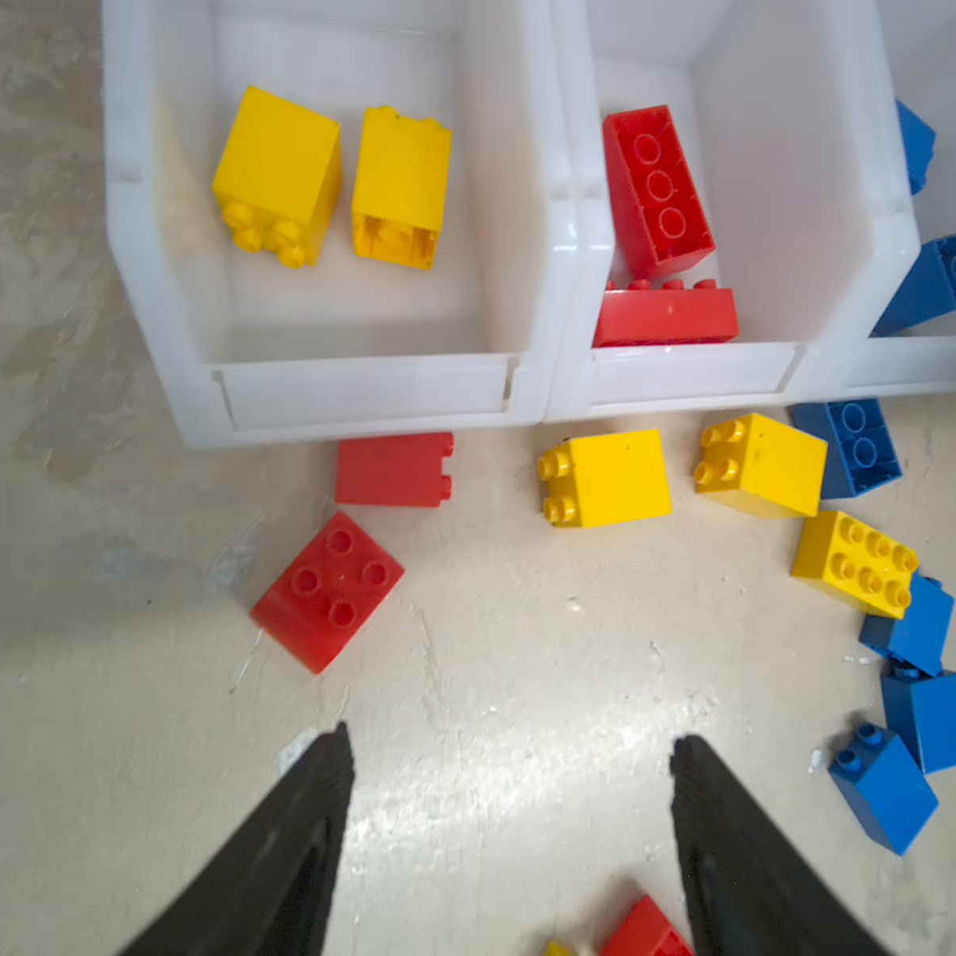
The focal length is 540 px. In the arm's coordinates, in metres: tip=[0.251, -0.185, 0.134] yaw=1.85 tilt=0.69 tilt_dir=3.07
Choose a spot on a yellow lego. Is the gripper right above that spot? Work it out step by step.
Yellow lego: at (277, 184)
Where the gripper would land: (437, 661)
Error right in the image ≈ -0.062 m
Error up in the image ≈ 0.152 m
Image right, in the arm's axes = (cos(yaw), sin(yaw)) = (cos(1.85), sin(1.85)) = (-0.276, 0.961)
Image up, in the arm's axes = (-sin(yaw), cos(yaw)) = (-0.961, -0.276)
Move = error right × image right + error up × image up = -0.062 × (-0.276, 0.961) + 0.152 × (-0.961, -0.276) = (-0.129, -0.102) m
Goal = tip + move = (0.251, -0.185) + (-0.129, -0.102) = (0.122, -0.287) m
Length of the move = √((-0.129)² + (-0.102)²) = 0.164 m
Lined up (within 0.02 m)? 0.164 ≥ 0.02, so no
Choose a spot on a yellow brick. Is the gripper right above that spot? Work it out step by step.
Yellow brick: at (606, 472)
Where the gripper would land: (437, 661)
Error right in the image ≈ 0.057 m
Error up in the image ≈ 0.066 m
Image right, in the arm's axes = (cos(yaw), sin(yaw)) = (cos(1.85), sin(1.85)) = (-0.276, 0.961)
Image up, in the arm's axes = (-sin(yaw), cos(yaw)) = (-0.961, -0.276)
Move = error right × image right + error up × image up = 0.057 × (-0.276, 0.961) + 0.066 × (-0.961, -0.276) = (-0.079, 0.037) m
Goal = tip + move = (0.251, -0.185) + (-0.079, 0.037) = (0.172, -0.148) m
Length of the move = √((-0.079)² + 0.037²) = 0.087 m
Lined up (within 0.02 m)? 0.087 ≥ 0.02, so no
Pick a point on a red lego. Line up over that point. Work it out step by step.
Red lego: at (341, 575)
Where the gripper would land: (437, 661)
Error right in the image ≈ -0.036 m
Error up in the image ≈ 0.031 m
Image right, in the arm's axes = (cos(yaw), sin(yaw)) = (cos(1.85), sin(1.85)) = (-0.276, 0.961)
Image up, in the arm's axes = (-sin(yaw), cos(yaw)) = (-0.961, -0.276)
Move = error right × image right + error up × image up = -0.036 × (-0.276, 0.961) + 0.031 × (-0.961, -0.276) = (-0.020, -0.043) m
Goal = tip + move = (0.251, -0.185) + (-0.020, -0.043) = (0.231, -0.228) m
Length of the move = √((-0.020)² + (-0.043)²) = 0.047 m
Lined up before moving (within 0.02 m)? 0.047 ≥ 0.02, so no
